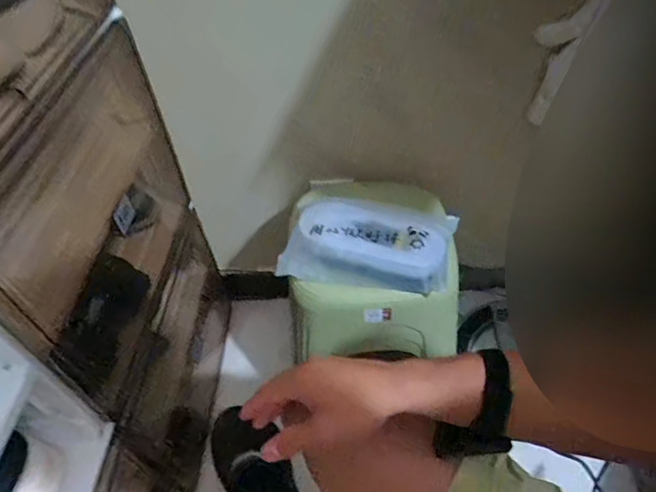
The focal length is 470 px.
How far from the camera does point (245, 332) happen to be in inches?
43.90

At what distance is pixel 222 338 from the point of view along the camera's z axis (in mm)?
1081

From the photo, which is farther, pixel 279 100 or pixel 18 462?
pixel 279 100

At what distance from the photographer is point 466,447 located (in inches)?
16.76

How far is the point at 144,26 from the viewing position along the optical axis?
0.770 meters

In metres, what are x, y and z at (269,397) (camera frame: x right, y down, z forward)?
(-0.054, 0.142, 0.451)

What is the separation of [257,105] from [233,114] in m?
0.061

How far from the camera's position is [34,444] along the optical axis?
57.6cm

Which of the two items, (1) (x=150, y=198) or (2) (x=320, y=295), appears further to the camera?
(1) (x=150, y=198)

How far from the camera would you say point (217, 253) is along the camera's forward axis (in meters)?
1.086

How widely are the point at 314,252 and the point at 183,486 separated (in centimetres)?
47.2

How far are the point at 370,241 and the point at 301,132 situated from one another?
0.253 m

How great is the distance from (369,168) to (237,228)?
0.359 metres

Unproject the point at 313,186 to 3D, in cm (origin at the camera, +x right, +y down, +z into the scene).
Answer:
(-2.7, -11.5, 92.6)

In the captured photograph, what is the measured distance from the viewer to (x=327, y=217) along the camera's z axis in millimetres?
734

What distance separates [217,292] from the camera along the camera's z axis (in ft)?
3.533

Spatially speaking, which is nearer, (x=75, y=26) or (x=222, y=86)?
(x=75, y=26)

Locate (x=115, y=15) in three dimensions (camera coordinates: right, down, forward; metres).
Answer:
(-0.278, -0.303, 0.653)

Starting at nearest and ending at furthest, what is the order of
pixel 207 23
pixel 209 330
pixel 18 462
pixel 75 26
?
1. pixel 18 462
2. pixel 75 26
3. pixel 207 23
4. pixel 209 330

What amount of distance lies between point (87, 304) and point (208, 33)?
0.442m

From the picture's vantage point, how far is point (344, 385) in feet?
1.328

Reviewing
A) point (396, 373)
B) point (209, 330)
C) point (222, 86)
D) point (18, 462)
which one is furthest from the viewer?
point (209, 330)

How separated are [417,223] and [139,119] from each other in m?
0.459
